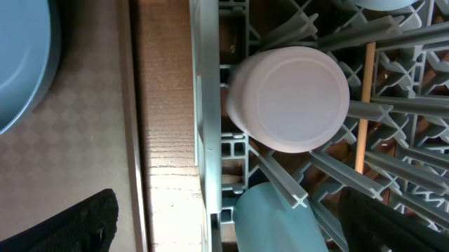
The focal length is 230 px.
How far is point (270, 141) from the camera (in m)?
0.120
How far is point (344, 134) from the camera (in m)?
0.212
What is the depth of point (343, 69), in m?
0.203
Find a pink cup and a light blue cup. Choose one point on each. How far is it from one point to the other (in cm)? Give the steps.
Pink cup: at (291, 98), depth ≈ 11.6 cm
Light blue cup: at (280, 217), depth ≈ 16.7 cm
Difference in the image plane ≈ 8.2 cm
Depth difference = 16.7 − 11.6 = 5.1 cm
Distance = √(difference in the image plane² + depth difference²) = √(8.2² + 5.1²) = 9.7 cm
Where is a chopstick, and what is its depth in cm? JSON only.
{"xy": [366, 78], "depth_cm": 20.0}
